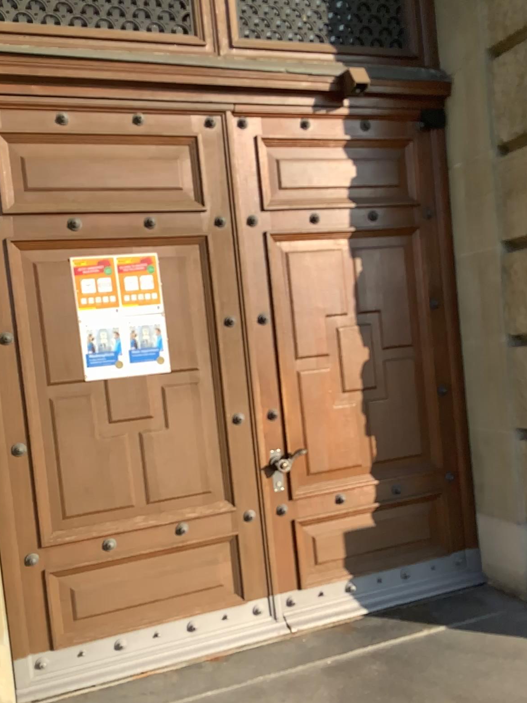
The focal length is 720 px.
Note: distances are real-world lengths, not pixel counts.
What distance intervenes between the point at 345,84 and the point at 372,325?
1316mm

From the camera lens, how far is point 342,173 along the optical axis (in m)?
3.99

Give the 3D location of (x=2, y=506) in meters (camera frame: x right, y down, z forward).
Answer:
(-1.21, 0.72, 3.31)

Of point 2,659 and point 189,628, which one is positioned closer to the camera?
point 2,659

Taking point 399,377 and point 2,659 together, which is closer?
point 2,659

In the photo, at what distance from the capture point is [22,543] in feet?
11.0

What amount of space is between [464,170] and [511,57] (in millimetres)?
627

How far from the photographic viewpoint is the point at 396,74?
405cm

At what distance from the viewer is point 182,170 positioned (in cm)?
369

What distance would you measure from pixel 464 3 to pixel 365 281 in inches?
62.5

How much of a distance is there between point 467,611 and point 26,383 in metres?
2.61

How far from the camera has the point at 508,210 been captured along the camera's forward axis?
378 cm

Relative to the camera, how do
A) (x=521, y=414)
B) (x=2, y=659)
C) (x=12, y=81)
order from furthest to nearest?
1. (x=521, y=414)
2. (x=12, y=81)
3. (x=2, y=659)

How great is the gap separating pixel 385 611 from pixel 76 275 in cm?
246

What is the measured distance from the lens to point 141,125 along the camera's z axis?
3.61 m

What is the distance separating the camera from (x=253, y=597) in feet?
12.5

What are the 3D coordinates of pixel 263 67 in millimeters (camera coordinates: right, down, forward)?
(2, -1473, 3783)

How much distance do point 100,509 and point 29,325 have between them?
951 millimetres

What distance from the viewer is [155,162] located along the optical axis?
3641mm

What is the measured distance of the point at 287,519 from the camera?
3865 mm

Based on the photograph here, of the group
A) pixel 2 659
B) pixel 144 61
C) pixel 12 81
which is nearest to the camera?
pixel 2 659

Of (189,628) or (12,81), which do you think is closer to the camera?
(12,81)

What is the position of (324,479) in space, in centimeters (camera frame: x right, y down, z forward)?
(34, 71, 395)
